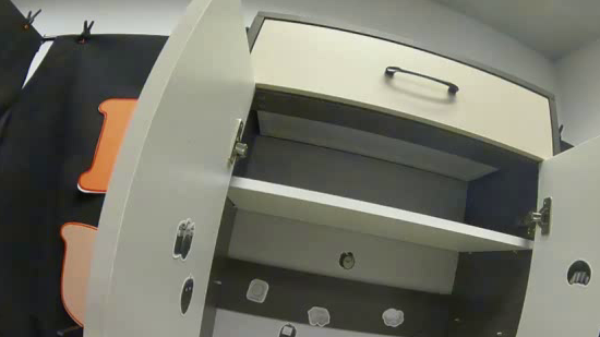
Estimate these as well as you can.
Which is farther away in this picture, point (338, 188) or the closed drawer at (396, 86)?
Point (338, 188).
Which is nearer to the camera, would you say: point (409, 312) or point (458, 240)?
Point (458, 240).
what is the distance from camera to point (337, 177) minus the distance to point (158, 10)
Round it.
-80 centimeters.
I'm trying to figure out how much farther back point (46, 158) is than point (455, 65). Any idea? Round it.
27 centimeters.
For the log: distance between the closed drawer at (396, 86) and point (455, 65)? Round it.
13 centimeters.
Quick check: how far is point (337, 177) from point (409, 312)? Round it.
36 centimeters.
